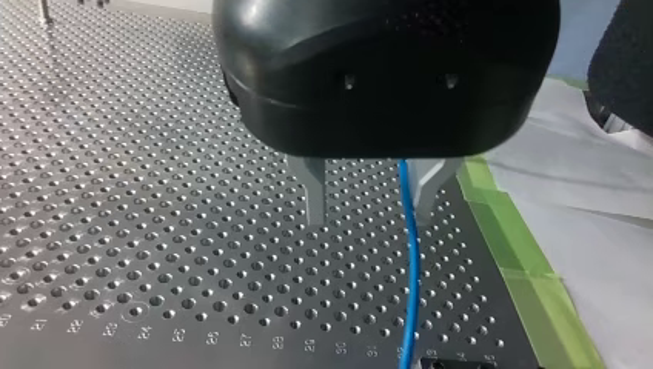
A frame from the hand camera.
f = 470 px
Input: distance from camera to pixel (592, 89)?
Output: ~80.7 centimetres
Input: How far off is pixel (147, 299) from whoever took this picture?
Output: ~30.2 centimetres
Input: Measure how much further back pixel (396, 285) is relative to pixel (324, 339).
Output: ~4.9 centimetres
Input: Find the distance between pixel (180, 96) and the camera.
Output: ~54.0 centimetres
